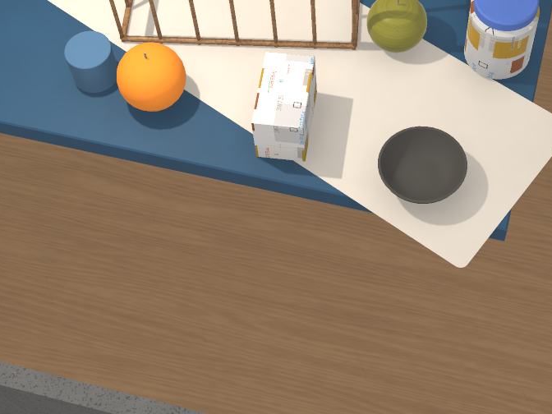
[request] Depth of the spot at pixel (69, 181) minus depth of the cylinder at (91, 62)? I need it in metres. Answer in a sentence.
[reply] The spot at pixel (69, 181) sits 0.83 metres further back.
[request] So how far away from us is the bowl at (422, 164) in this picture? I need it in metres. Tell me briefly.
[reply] Roughly 1.27 metres.
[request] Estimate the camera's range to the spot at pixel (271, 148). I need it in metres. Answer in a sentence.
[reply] It's 1.27 metres away.
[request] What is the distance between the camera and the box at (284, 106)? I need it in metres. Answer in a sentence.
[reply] It's roughly 1.24 metres from the lens.
